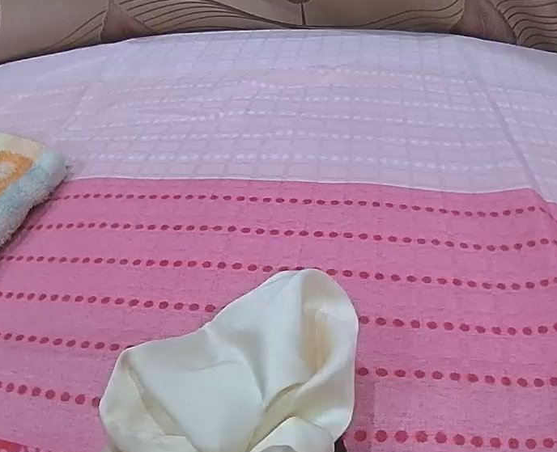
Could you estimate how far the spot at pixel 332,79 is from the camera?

29.7 cm.

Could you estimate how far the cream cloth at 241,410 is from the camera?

9.3 cm.

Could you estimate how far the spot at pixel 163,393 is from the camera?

9.5 cm.

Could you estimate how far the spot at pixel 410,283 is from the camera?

16.5 cm.

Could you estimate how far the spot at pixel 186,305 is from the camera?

16.2 cm.

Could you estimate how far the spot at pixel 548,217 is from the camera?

19.0 cm.

